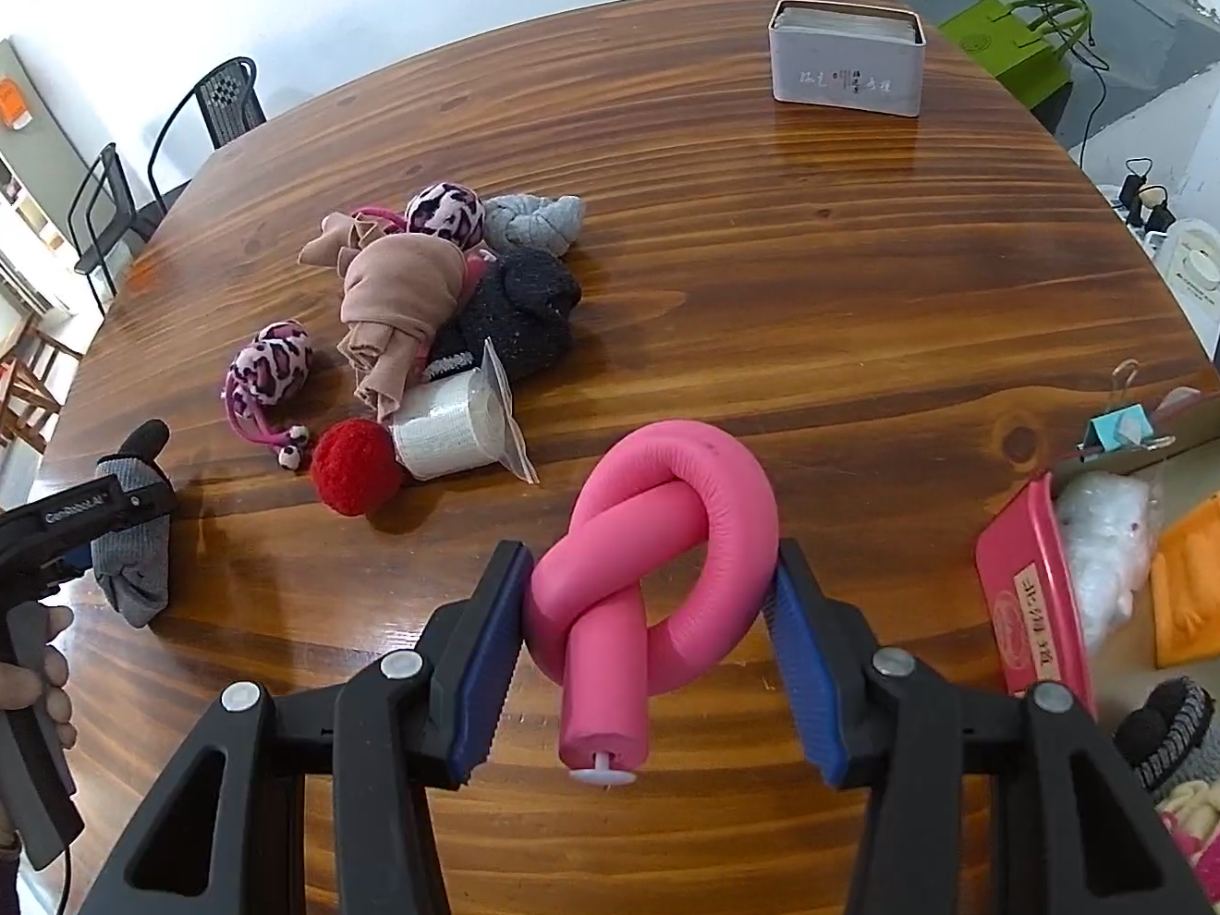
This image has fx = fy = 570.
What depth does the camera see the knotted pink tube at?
Approximately 4.6 in.
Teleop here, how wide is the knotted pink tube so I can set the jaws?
1.6 in, roughly.
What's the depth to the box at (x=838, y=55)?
Approximately 12.2 in.
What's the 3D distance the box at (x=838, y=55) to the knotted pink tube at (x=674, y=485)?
Just about 13.4 in.
